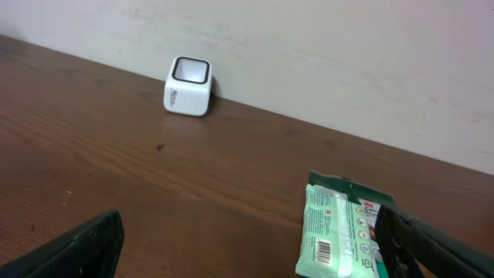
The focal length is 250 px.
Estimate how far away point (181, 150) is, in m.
0.413
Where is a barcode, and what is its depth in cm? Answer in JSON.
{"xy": [323, 251], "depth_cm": 26.5}
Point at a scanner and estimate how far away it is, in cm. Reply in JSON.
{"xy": [189, 86], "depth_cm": 49.1}
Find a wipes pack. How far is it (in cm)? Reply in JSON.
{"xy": [328, 231], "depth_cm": 28.8}
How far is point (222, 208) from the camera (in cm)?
32.5
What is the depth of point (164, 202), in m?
0.313
